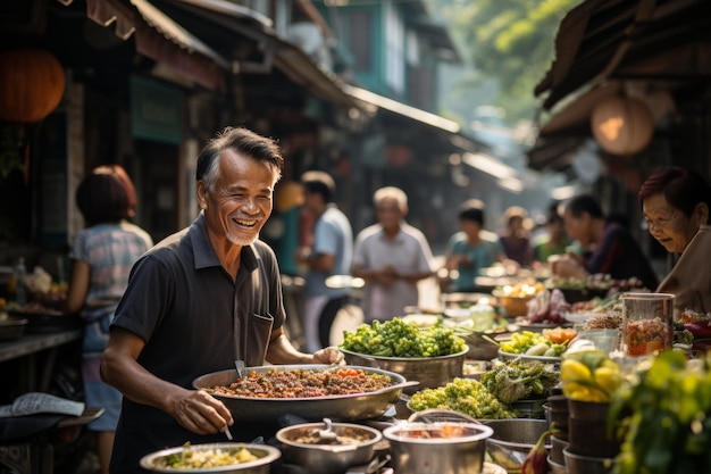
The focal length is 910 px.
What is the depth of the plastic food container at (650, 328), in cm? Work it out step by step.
Edges: (646, 293), (646, 356)
Real size ≈ 25.0 cm
Apparent size = 356 - 293 = 63 px
Depth = focal length · real size / apparent size = 910 · 25.0 / 63 = 361.1 cm
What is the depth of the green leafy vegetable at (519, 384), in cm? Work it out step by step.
Edges: (486, 388), (554, 371)
Real size ≈ 31.9 cm
Apparent size = √((554 - 486)² + (388 - 371)²) = 70 px
Depth = focal length · real size / apparent size = 910 · 31.9 / 70 = 414.7 cm
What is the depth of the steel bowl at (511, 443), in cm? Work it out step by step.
Edges: (483, 422), (547, 423)
Real size ≈ 26.8 cm
Apparent size = √((547 - 483)² + (423 - 422)²) = 64 px
Depth = focal length · real size / apparent size = 910 · 26.8 / 64 = 381.1 cm
